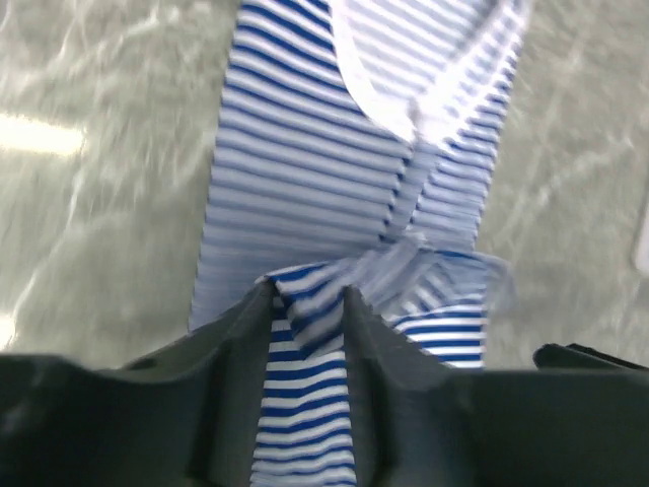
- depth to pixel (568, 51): 0.33 metres
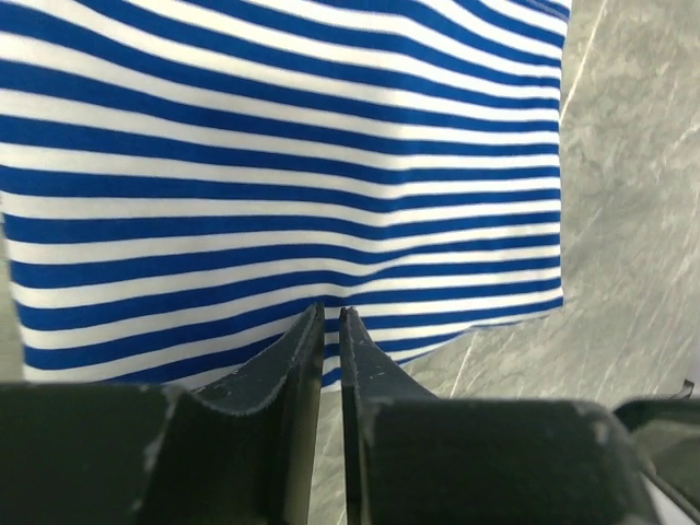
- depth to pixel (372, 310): 0.17 metres
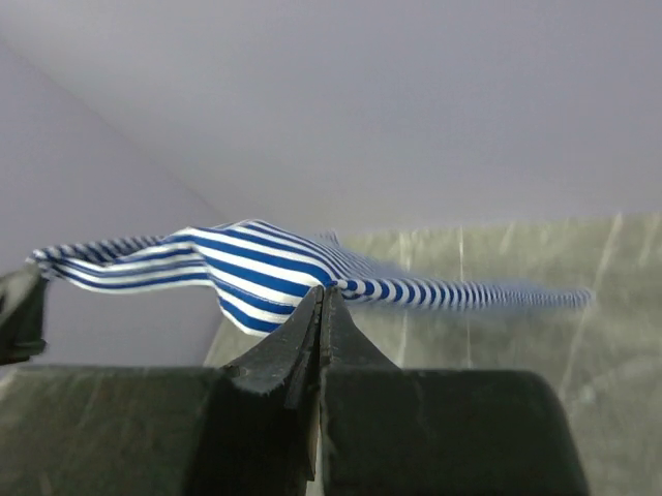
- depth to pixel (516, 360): 0.57 metres
